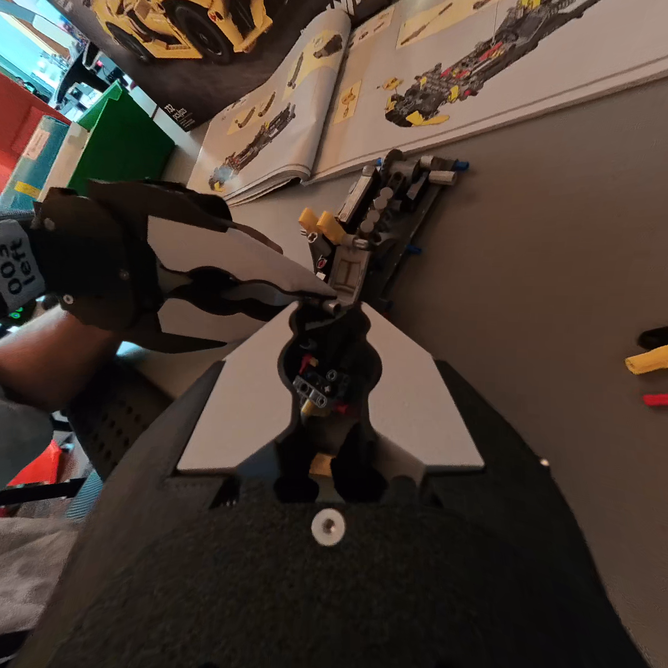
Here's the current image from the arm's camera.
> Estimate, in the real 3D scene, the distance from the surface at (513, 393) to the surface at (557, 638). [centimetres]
11.5 cm.
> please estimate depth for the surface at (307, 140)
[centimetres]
26.4 cm.
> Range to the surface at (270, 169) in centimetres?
29.1 cm.
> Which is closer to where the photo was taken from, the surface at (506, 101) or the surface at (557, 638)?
The surface at (557, 638).
